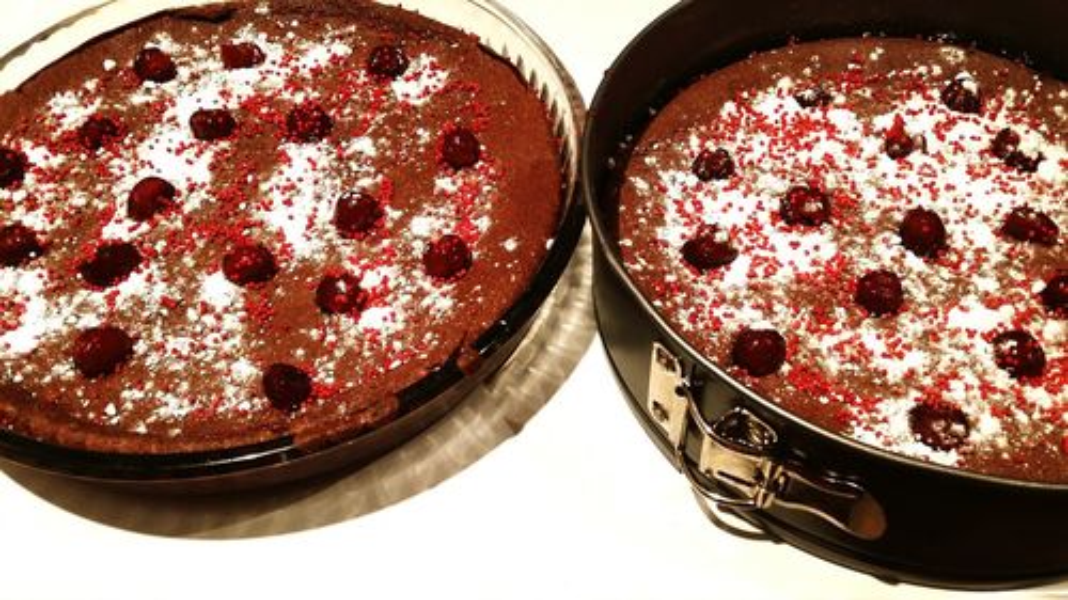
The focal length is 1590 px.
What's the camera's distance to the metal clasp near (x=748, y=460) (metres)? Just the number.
0.455
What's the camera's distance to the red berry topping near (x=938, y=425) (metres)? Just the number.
0.495
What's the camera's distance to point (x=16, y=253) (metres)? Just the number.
0.571
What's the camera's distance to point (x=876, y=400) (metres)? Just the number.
0.510
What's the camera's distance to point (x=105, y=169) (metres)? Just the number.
0.603
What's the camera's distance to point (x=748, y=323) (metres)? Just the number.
0.531
